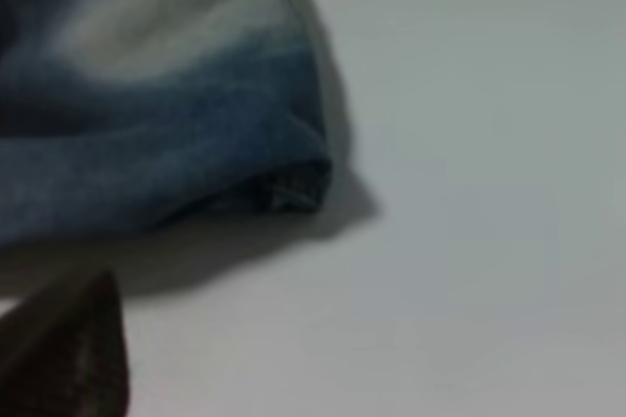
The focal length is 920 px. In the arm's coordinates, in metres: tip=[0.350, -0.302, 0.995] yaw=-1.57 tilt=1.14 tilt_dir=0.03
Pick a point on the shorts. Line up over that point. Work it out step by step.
Shorts: pixel (144, 70)
Where the gripper would land: below the image
Offset right in the image ≈ -0.157 m
Offset up in the image ≈ 0.264 m
Image right, in the arm's axes = (cos(yaw), sin(yaw)) = (cos(-1.57), sin(-1.57)) = (0.001, -1.000)
Image up, in the arm's axes = (-sin(yaw), cos(yaw)) = (1.000, 0.001)
Move = offset right × image right + offset up × image up = -0.157 × (0.001, -1.000) + 0.264 × (1.000, 0.001) = (0.264, 0.157) m
Goal = tip + move = (0.350, -0.302) + (0.264, 0.157) = (0.614, -0.145) m
Length of the move = √(0.264² + 0.157²) = 0.307 m
Lined up to begin with (within 0.02 m)? 0.307 ≥ 0.02, so no
